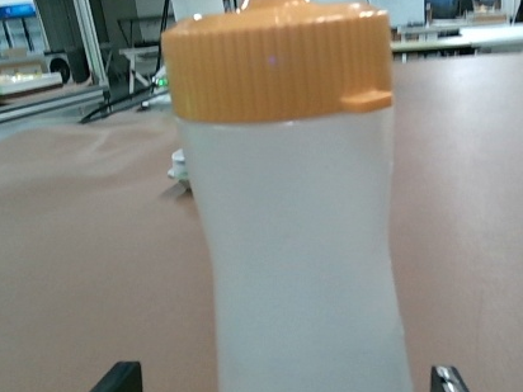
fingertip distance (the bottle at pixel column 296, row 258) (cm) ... 8
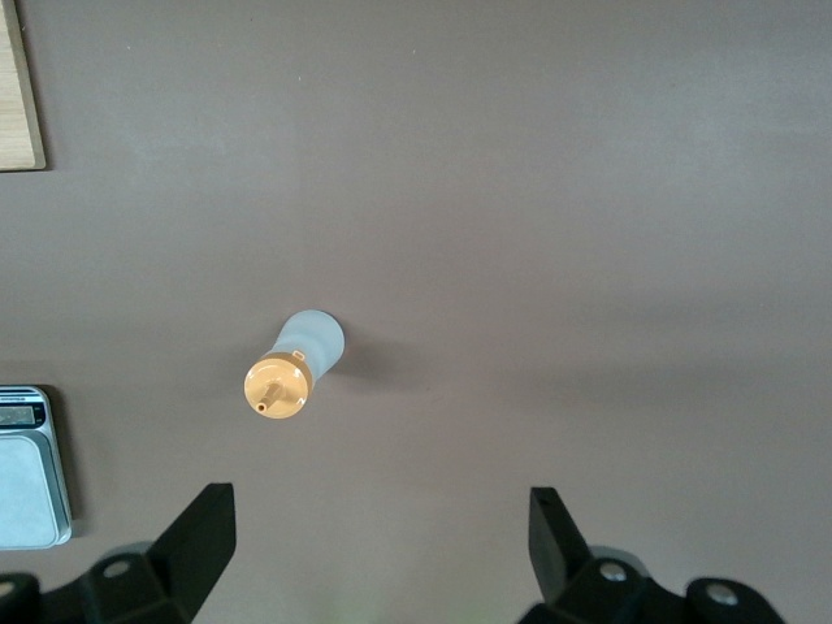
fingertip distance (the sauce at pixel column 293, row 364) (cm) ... 27
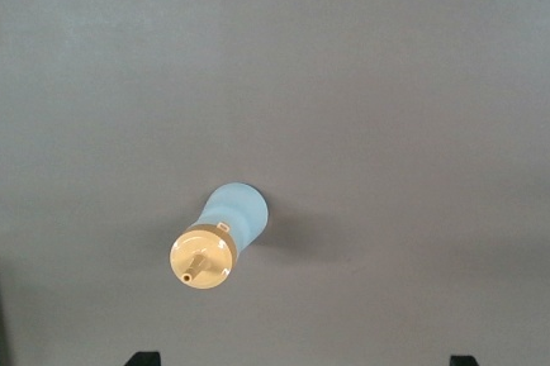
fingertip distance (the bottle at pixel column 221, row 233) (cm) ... 27
